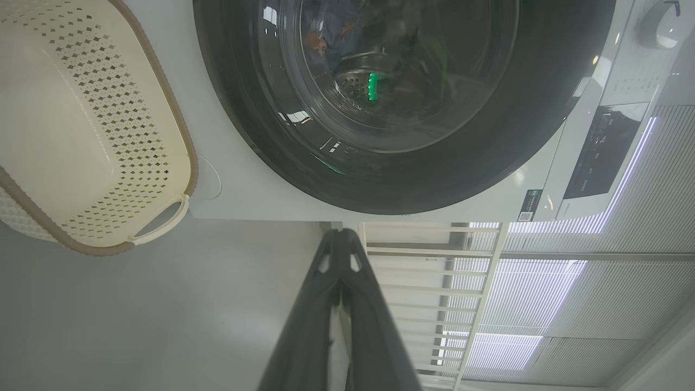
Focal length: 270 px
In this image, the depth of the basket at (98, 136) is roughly sixteen inches.
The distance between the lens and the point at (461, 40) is fourteen inches.
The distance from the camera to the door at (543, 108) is twelve inches.
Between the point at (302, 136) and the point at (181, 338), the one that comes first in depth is the point at (302, 136).
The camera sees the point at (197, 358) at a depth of twenty-three inches.
